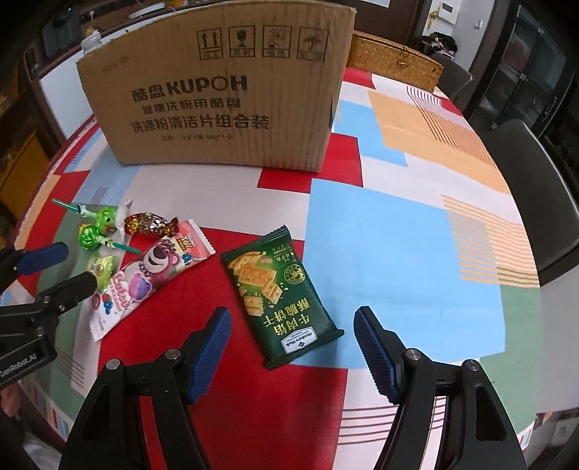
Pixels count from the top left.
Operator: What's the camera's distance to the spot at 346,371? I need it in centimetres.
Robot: About 12.8 centimetres
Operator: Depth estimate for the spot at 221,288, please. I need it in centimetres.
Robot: About 14.8 centimetres
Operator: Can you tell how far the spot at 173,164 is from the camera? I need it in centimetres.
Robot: About 19.7 centimetres
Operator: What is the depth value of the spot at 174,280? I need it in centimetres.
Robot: About 14.6 centimetres
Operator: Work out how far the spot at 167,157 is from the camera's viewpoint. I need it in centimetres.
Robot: About 18.6 centimetres
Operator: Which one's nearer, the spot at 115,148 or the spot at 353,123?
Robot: The spot at 115,148
